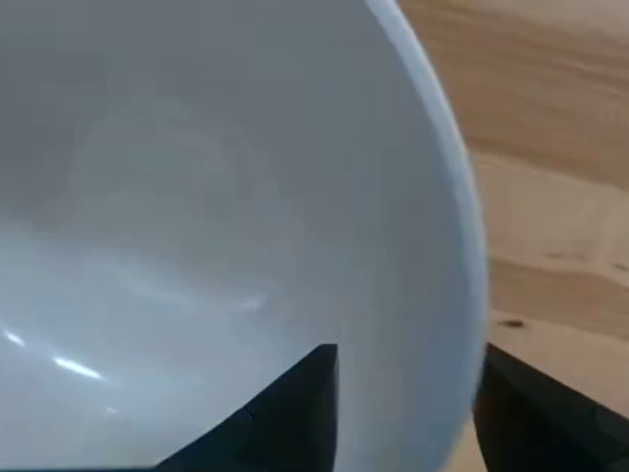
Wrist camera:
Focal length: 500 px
Q1. In the direction the gripper is pointing, how far off is the white bowl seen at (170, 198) in inches?
A1. 1.8

Q2. tell me up or down in the wrist image to point at the white bowl
A2. up

Q3. The white bowl sideways from the fingers: how far in inches? Use signs: + is right.
A3. -2.6

